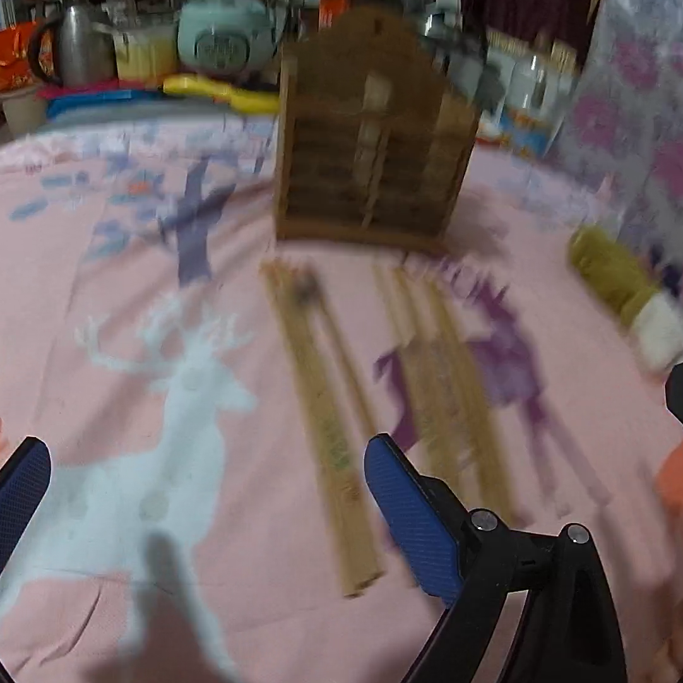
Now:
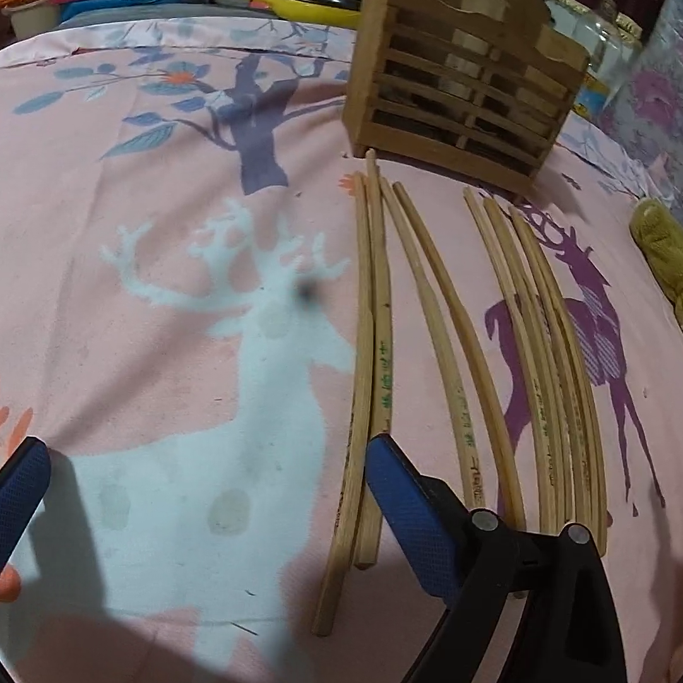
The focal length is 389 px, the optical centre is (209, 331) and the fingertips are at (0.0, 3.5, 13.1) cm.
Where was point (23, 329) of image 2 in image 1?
[19, 388]
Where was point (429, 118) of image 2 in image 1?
[335, 206]
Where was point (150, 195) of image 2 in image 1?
[110, 292]
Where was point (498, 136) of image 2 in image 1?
[400, 210]
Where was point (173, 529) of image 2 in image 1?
[114, 517]
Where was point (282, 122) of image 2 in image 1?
[217, 224]
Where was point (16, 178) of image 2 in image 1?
[11, 277]
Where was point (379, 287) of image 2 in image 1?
[282, 348]
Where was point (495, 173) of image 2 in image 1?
[404, 239]
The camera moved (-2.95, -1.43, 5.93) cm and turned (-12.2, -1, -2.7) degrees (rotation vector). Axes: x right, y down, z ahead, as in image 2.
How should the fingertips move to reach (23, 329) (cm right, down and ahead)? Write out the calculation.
In image 1: (19, 388)
Lens distortion: too large to triangulate
Depth ≈ 13.6 cm
Right of the camera ≈ -7.1 cm
Down from the camera ≈ 0.0 cm
From the fingertips = (right, down, depth) - fingertips = (-7.1, 0.0, 13.6) - (0.0, 3.5, 13.1) = (-7.1, -3.5, 0.5) cm
Between the fingers? no
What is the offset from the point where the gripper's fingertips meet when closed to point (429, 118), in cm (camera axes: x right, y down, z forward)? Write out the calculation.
In image 1: (335, 206)
Lens distortion: too large to triangulate
Depth ≈ 17.9 cm
Right of the camera ≈ 13.1 cm
Down from the camera ≈ -12.6 cm
From the fingertips = (right, down, depth) - fingertips = (13.1, -12.6, 17.9) - (0.0, 3.5, 13.1) = (13.1, -16.1, 4.8) cm
Between the fingers? no
